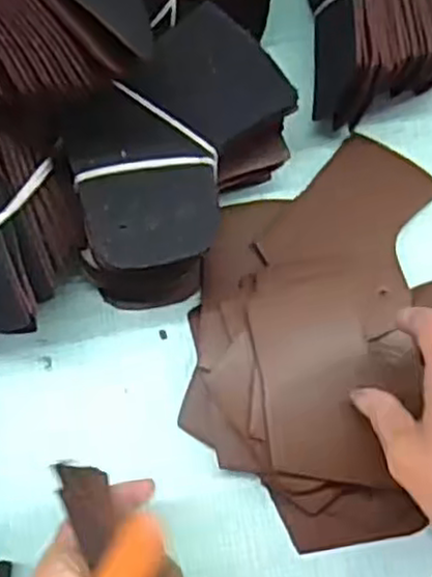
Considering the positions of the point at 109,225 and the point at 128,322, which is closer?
the point at 109,225

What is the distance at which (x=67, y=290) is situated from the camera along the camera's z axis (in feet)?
1.530

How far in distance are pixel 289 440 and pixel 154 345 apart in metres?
0.105

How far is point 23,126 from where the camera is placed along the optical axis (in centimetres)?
38.3

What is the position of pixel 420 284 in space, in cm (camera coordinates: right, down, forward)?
(12.4, -0.2, 44.6)

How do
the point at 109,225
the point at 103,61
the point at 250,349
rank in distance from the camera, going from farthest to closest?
the point at 250,349
the point at 109,225
the point at 103,61

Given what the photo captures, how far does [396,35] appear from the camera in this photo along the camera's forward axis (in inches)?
16.18

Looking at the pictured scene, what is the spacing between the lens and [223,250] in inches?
17.96

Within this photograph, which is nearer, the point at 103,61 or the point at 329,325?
the point at 103,61

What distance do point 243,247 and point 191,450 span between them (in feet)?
0.422

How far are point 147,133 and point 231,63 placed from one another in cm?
5.6

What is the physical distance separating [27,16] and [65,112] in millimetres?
92

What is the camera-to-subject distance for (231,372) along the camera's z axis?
429mm

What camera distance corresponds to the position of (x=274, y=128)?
1.432ft

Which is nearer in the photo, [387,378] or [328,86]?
[387,378]

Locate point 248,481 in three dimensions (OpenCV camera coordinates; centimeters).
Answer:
(2.0, 11.8, 44.7)

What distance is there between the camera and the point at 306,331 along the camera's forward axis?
43.0cm

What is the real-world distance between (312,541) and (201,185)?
22.4 cm

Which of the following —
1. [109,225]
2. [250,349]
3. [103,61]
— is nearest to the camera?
[103,61]

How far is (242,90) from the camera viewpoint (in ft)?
1.295

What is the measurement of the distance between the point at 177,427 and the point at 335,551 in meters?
0.123

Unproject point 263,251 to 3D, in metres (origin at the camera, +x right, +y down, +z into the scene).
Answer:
(0.030, -0.022, 0.454)

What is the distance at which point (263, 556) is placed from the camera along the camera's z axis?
44.2cm
